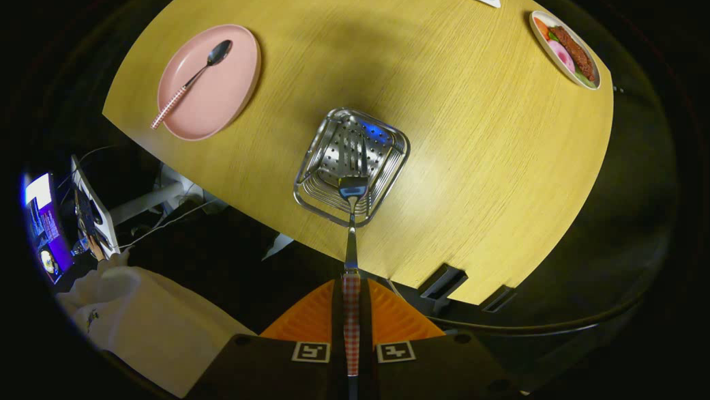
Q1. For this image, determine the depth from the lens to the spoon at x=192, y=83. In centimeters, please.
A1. 22.4

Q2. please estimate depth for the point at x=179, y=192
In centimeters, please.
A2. 110.8

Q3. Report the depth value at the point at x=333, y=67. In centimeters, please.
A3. 22.2

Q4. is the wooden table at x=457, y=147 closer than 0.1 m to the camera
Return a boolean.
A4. false

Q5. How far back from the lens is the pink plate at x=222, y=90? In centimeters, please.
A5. 23.0

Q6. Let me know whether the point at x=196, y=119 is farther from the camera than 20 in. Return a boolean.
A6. false

